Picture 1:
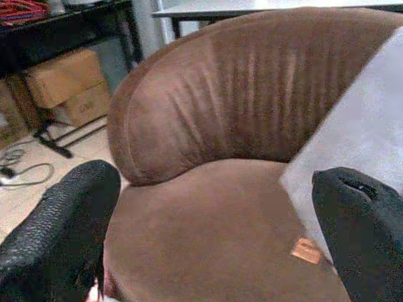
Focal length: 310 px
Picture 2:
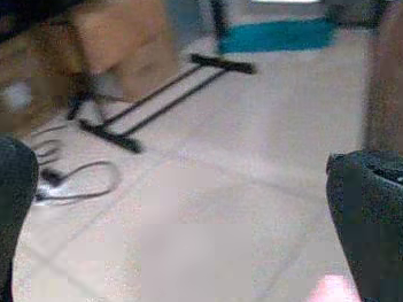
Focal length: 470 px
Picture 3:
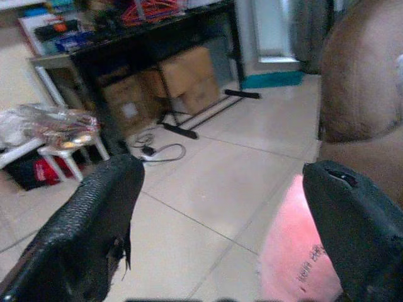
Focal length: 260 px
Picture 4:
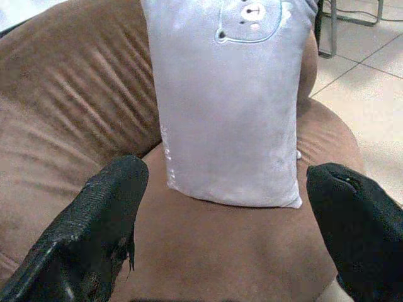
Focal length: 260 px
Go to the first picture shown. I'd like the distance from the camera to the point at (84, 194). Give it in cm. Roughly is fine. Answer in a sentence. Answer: The distance between the lens and the point at (84, 194) is 7 cm.
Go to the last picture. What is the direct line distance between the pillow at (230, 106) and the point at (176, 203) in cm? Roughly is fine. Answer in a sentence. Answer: The actual distance between the pillow at (230, 106) and the point at (176, 203) is close to 28 cm.
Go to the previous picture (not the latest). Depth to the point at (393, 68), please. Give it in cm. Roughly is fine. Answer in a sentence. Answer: Judging by eye, the point at (393, 68) is 64 cm from the camera.
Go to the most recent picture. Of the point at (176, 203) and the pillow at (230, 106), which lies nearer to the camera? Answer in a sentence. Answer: Of the point at (176, 203) and the pillow at (230, 106), the camera is closer to the pillow at (230, 106).
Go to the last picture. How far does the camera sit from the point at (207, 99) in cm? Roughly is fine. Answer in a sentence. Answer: Looking through the camera, the point at (207, 99) is about 38 cm away.
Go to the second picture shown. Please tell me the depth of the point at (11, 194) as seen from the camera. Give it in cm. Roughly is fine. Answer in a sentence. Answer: The point at (11, 194) lies at roughly 8 cm from the camera.
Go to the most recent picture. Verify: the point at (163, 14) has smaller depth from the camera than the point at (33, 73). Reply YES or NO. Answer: YES
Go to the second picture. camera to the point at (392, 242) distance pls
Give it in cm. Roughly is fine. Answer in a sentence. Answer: From where the picture was taken, the point at (392, 242) is about 8 cm away.
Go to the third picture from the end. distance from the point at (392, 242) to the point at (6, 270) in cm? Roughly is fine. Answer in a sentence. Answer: Measured in 3D, the distance from the point at (392, 242) to the point at (6, 270) is 7 cm.
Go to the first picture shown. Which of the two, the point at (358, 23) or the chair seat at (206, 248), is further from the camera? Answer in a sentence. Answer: In terms of distance to the camera, between the point at (358, 23) and the chair seat at (206, 248) the larger belongs to the point at (358, 23).
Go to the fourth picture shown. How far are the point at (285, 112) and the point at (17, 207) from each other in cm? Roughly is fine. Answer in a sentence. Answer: The Euclidean distance from the point at (285, 112) to the point at (17, 207) measures 47 cm.
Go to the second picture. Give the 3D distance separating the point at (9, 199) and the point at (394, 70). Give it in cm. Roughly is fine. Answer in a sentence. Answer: Between the point at (9, 199) and the point at (394, 70), the distance is 65 cm.
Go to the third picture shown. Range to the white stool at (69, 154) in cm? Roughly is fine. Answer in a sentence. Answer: Measured from the camera, the white stool at (69, 154) is 137 cm away.
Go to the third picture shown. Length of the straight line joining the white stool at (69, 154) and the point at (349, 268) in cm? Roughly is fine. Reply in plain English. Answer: Straight-line distance, the white stool at (69, 154) to the point at (349, 268): 152 cm.
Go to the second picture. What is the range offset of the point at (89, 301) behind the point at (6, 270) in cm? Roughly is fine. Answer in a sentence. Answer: The distance from the camera to the point at (89, 301) exceeds that to the point at (6, 270) by 104 cm.
